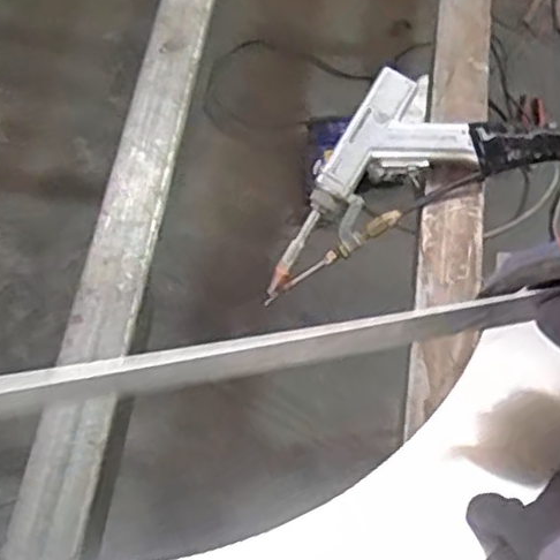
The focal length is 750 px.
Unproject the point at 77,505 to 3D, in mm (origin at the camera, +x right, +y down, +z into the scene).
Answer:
(-154, 172, 590)

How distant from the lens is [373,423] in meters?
1.167

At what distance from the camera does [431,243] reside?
69.6 centimetres

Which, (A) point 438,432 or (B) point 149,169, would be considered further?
(B) point 149,169

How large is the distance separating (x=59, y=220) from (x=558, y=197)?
94.1 centimetres

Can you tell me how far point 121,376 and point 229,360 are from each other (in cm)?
6.9

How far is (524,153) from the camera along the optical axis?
27.71 inches

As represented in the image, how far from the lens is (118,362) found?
47.7 centimetres

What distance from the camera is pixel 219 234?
137.1 centimetres

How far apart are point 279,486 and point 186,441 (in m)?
0.168

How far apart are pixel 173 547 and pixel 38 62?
3.505 feet

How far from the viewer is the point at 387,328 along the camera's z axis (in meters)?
0.490

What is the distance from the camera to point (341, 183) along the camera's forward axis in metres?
0.704

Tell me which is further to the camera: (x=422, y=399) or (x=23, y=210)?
(x=23, y=210)

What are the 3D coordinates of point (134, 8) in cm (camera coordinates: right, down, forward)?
(-31.9, -59.7, 165.9)

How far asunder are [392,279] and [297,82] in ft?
1.896

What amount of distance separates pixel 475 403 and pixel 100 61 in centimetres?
127.2

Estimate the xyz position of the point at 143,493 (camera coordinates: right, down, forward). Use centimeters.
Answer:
(-20.4, 32.2, 115.7)

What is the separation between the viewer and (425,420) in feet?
2.003

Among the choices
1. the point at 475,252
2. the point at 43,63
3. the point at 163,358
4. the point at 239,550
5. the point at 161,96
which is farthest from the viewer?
the point at 43,63

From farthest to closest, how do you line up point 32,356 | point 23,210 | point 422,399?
point 23,210
point 32,356
point 422,399

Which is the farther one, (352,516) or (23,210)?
(23,210)

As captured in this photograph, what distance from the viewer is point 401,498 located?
1.844 ft
